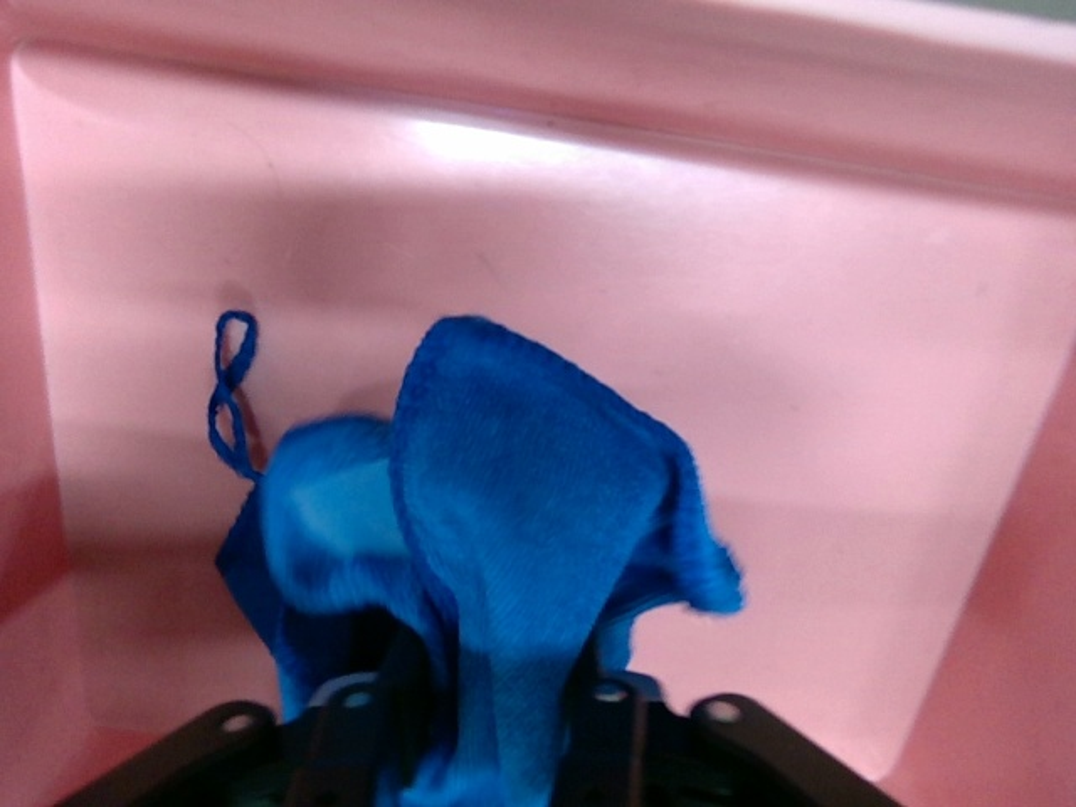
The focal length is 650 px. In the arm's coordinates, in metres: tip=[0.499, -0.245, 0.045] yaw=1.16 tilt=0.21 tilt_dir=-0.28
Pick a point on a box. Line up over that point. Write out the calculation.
Box: pixel (785, 217)
Where the gripper would land: (499, 642)
Gap right in the image ~ 0.079 m
Gap up in the image ~ 0.101 m
Image right, in the arm's axes = (cos(yaw), sin(yaw)) = (cos(1.16), sin(1.16)) = (0.399, 0.917)
Image up, in the arm's axes = (-sin(yaw), cos(yaw)) = (-0.917, 0.399)
Move = gap right * image right + gap up * image up = 0.079 * (0.399, 0.917) + 0.101 * (-0.917, 0.399) = (-0.061, 0.113) m
Target = tip + move = (0.499, -0.245) + (-0.061, 0.113) = (0.438, -0.132) m
Length of the move = sqrt((-0.061)**2 + 0.113**2) = 0.128 m
Lined up before moving (within 0.02 m)? 0.128 >= 0.02, so no
